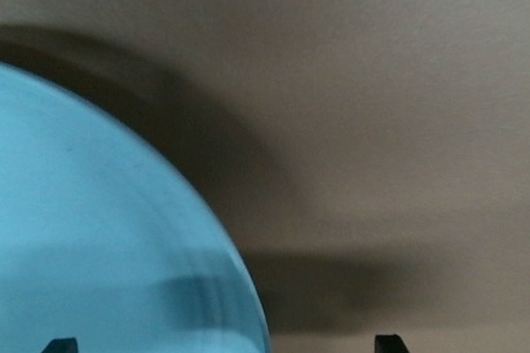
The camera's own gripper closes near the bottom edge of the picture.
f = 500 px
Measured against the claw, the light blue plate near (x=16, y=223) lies left.
